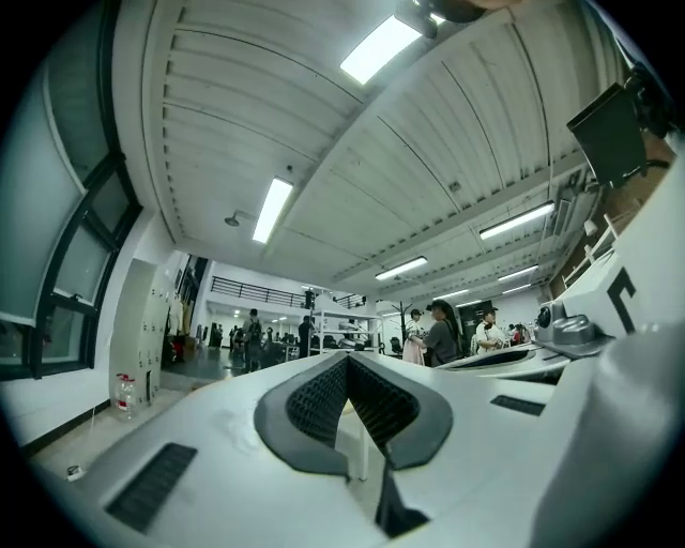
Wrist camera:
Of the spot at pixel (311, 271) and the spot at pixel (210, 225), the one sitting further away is the spot at pixel (311, 271).
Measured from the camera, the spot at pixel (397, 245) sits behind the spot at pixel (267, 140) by 1.64 m.
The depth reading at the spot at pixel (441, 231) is 2.18 m.
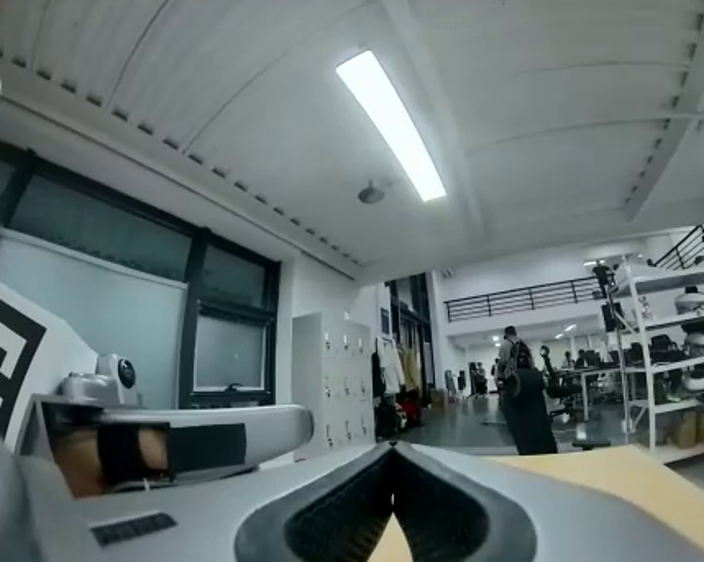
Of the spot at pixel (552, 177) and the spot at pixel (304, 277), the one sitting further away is the spot at pixel (304, 277).
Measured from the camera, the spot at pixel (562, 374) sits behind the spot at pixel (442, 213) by 0.38 m.
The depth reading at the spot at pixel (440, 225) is 2.67 m.
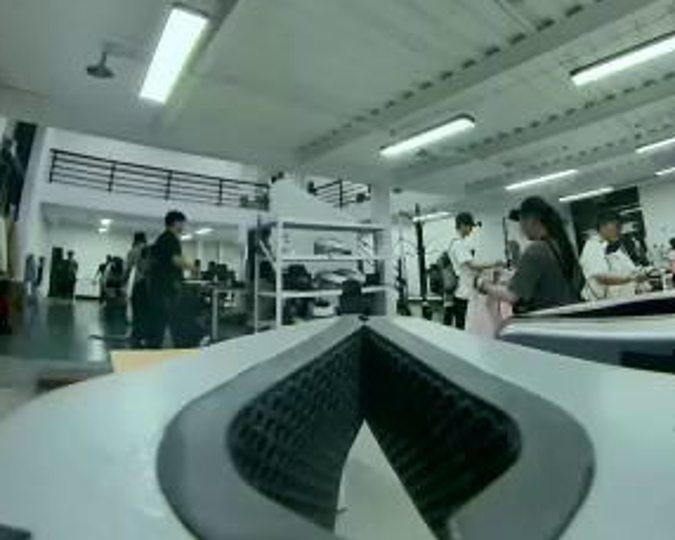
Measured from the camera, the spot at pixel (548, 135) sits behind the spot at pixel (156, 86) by 1.52 m.
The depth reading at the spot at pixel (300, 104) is 3.13 m.
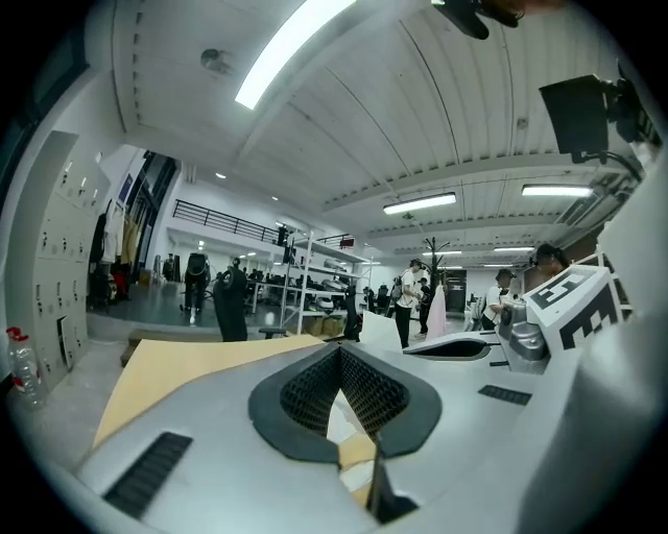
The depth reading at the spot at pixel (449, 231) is 3.14 m.
